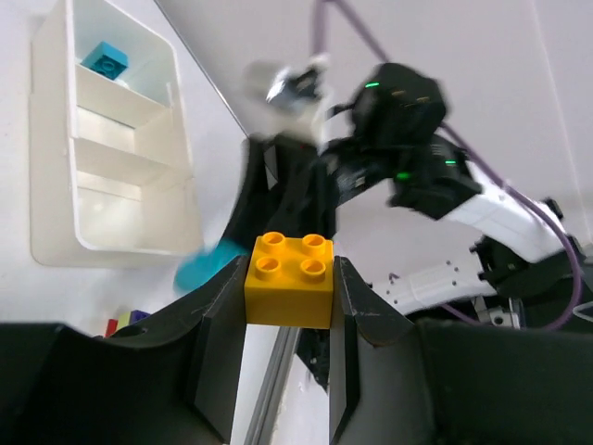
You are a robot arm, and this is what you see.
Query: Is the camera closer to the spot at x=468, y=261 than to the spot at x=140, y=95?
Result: No
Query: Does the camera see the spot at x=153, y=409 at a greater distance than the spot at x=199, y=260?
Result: No
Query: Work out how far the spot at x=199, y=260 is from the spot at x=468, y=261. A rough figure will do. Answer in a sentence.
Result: The actual distance between the spot at x=199, y=260 and the spot at x=468, y=261 is close to 43 cm.
